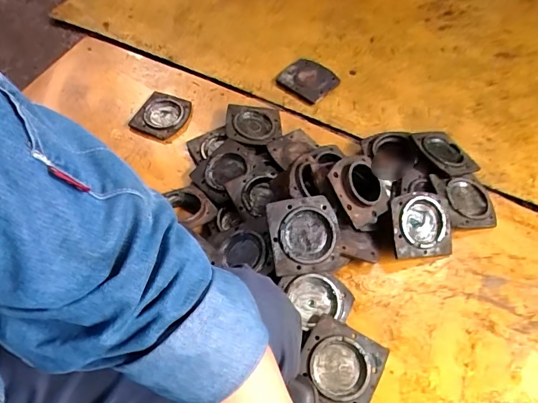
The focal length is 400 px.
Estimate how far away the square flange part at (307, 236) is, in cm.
92.7
